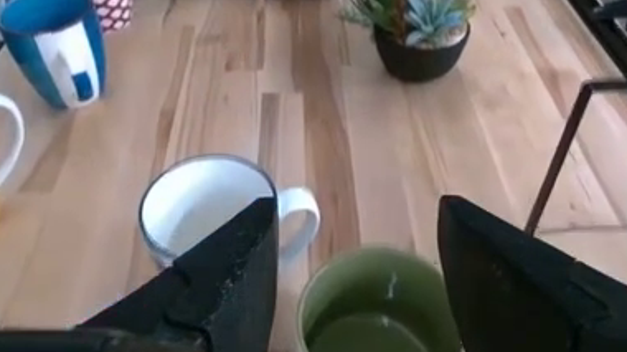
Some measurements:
How far do I need to slide sideways to line up with the olive green mug at pixel x=377, y=337?
Answer: Right by 1.4 inches.
Check whether the small potted plant at pixel x=418, y=20 sits less than 10 inches away from the jaw tips.
Answer: No.
Report the distance the olive green mug at pixel x=377, y=337 lies ahead of the fingertips along the gripper's heading.
Answer: 7.9 inches.
